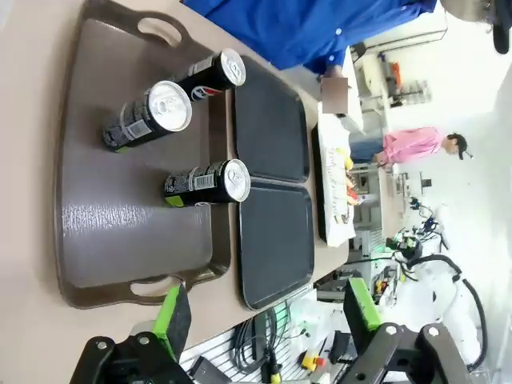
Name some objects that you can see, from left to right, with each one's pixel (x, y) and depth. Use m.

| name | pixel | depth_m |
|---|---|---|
| brown serving tray | [115, 230] | 0.329 |
| black soda can | [165, 108] | 0.260 |
| black soda can | [225, 70] | 0.341 |
| black soda can | [229, 181] | 0.335 |
| black cable | [240, 361] | 0.717 |
| black rectangular tray | [270, 123] | 0.663 |
| black rectangular tray | [276, 258] | 0.642 |
| black rectangular tray | [319, 191] | 0.902 |
| white paper-lined tray | [333, 138] | 0.915 |

